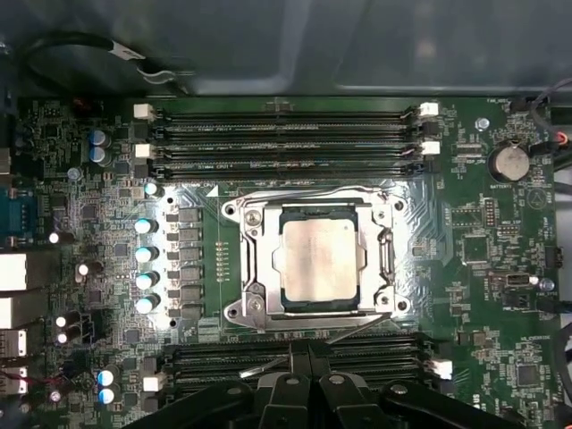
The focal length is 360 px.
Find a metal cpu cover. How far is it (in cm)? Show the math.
Position in the image: (316, 248)
Opposite edges: (242, 261), (393, 255)
Size in pixels = sqrt((393 - 242)^2 + (261 - 255)^2) = 151 px
Real size ≈ 8.3 cm
Depth = focal length * real size / size in pixels = 360 * 8.3 / 151 = 19.8 cm
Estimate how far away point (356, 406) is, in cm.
9.6
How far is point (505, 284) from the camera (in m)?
0.203
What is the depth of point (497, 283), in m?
0.203
